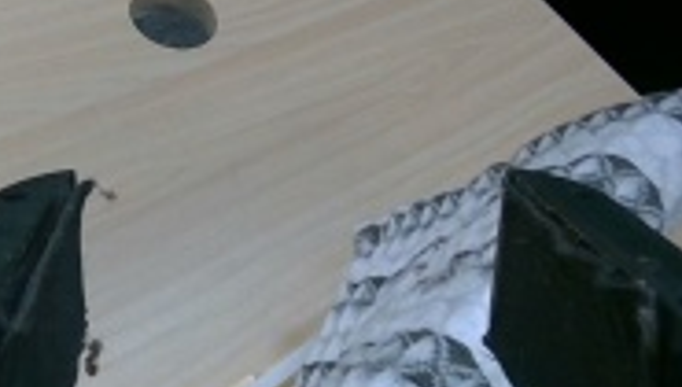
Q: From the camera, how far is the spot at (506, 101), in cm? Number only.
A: 48.9
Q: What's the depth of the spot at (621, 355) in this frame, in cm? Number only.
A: 7.7
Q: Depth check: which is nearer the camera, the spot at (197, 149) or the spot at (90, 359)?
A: spot at (90, 359)
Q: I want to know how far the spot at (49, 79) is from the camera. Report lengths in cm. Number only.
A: 37.8
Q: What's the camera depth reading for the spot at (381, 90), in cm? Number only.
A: 45.8
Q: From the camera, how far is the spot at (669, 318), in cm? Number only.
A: 7.2
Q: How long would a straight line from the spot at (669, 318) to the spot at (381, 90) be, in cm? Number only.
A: 39.2
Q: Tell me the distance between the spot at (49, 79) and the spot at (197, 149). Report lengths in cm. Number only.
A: 8.1
